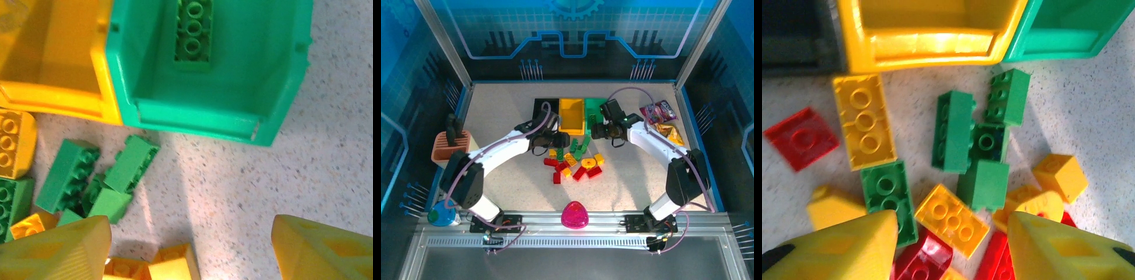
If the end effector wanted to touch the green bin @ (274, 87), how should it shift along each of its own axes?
right 56 mm; up 38 mm; forward 85 mm
